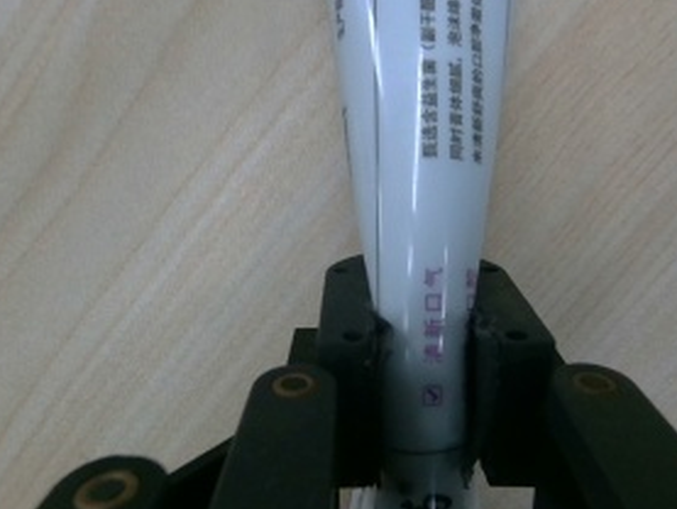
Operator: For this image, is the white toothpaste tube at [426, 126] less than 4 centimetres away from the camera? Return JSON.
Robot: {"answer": false}
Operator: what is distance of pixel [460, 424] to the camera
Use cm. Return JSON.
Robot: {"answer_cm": 8.3}
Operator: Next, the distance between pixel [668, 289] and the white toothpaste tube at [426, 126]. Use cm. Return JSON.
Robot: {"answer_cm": 6.7}
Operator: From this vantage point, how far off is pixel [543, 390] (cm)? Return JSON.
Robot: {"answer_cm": 7.2}
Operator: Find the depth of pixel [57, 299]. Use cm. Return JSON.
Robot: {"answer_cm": 12.4}
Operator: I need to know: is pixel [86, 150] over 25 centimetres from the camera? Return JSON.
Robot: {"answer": false}
